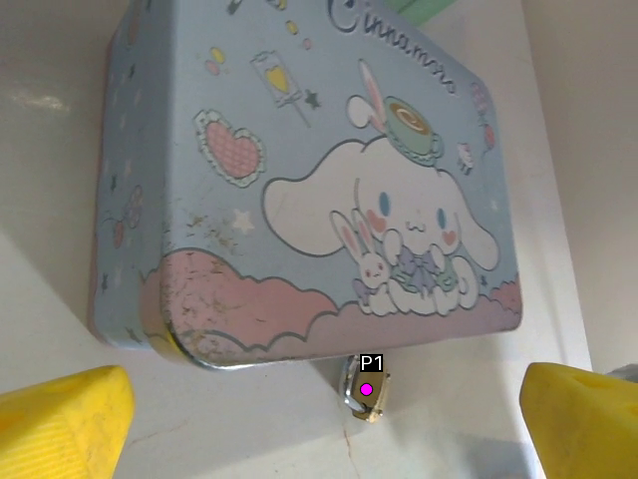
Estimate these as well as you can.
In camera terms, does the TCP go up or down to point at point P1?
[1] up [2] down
[2] down
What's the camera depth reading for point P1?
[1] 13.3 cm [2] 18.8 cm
[2] 18.8 cm
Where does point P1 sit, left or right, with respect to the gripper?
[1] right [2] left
[1] right
